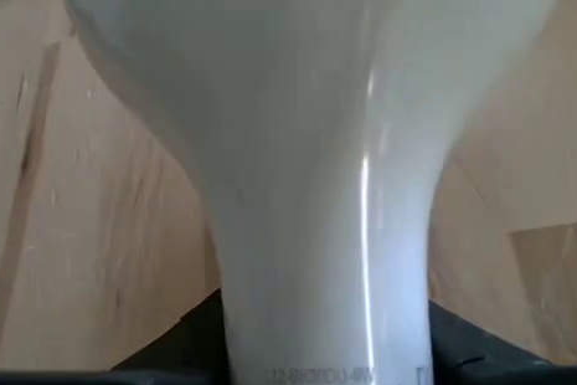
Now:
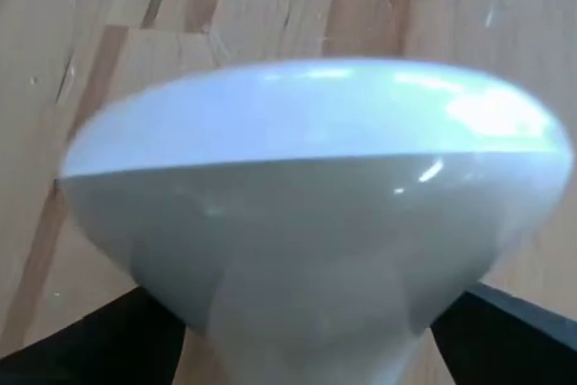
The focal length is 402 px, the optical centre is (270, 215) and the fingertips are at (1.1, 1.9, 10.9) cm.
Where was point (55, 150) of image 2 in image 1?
[20, 143]
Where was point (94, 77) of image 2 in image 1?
[42, 84]
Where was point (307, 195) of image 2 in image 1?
out of view
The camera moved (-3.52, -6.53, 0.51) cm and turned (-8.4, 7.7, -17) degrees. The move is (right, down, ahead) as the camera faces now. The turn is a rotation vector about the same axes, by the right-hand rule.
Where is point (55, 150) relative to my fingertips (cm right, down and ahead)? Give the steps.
Same point in image 1: (20, 143)
Lens distortion: small
Corrected for the turn = (20, 143) rotated by (8.4, -7.7, 17) degrees = (-31, -21)
Disparity in y = -21 − 150 = -171 px
Pixels from centre = -21 − 215 = -236 px
Depth = (focal length × move down − pixels from centre × move ahead) / disparity = (402 × (-6.53) − (-236) × 0.51) / (-171) = (-2625.06 − (-120.36)) / (-171) = -2504.7 / (-171) = 14.6 cm
Right of the camera = (x − centre x) × depth / focal length = (55 − 270) × 14.6 / 402 = -7.8 cm
Down from the camera = (y − centre y) × depth / focal length = (150 − 215) × 14.6 / 402 = -2.4 cm
Offset = (right, down, depth) − fingertips = (-7.8, -2.4, 14.6) − (1.1, 1.9, 10.9) = (-8.9, -4.3, 3.7) cm
Would the fingertips close on that exact spot? no
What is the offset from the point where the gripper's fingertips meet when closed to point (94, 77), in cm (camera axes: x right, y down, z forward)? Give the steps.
Same point in image 1: (42, 84)
Lens distortion: small
Corrected for the turn = (42, 84) rotated by (8.4, -7.7, 17) degrees = (11, -82)
Disparity in y = -82 − 77 = -159 px
Pixels from centre = -82 − 215 = -297 px
Depth = (focal length × move down − pixels from centre × move ahead) / disparity = (402 × (-6.53) − (-297) × 0.51) / (-159) = (-2625.06 − (-151.47)) / (-159) = -2473.59 / (-159) = 15.6 cm
Right of the camera = (x − centre x) × depth / focal length = (94 − 270) × 15.6 / 402 = -6.8 cm
Down from the camera = (y − centre y) × depth / focal length = (77 − 215) × 15.6 / 402 = -5.4 cm
Offset = (right, down, depth) − fingertips = (-6.8, -5.4, 15.6) − (1.1, 1.9, 10.9) = (-7.9, -7.3, 4.7) cm
Would the fingertips close on that exact spot? no
